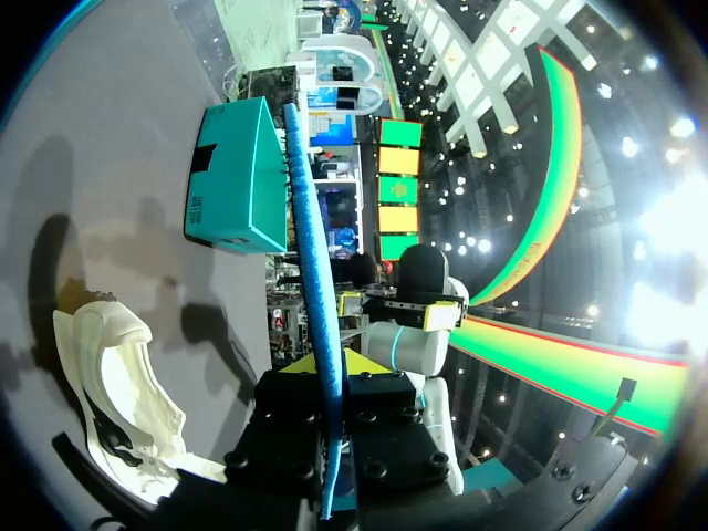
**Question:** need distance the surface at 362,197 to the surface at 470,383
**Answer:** 5.90 metres.

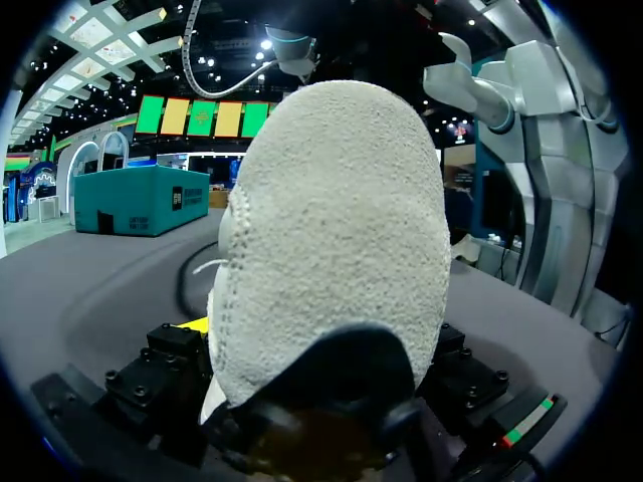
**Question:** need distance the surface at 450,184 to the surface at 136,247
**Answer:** 4.96 metres.

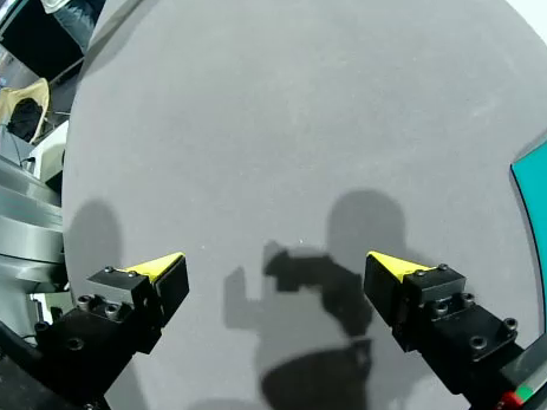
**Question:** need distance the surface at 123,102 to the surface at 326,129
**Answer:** 0.31 metres.

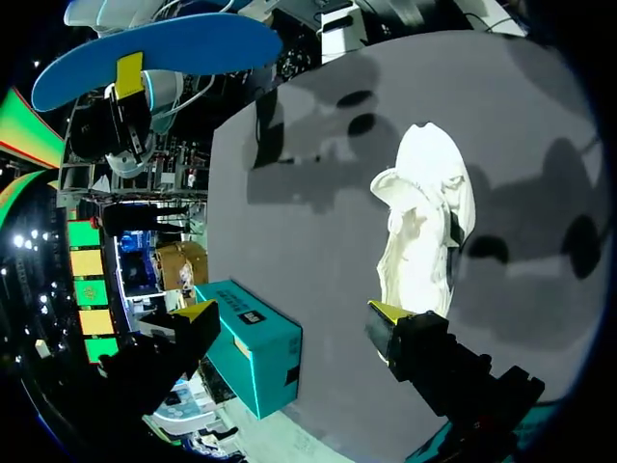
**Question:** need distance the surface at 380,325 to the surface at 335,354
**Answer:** 0.36 metres.

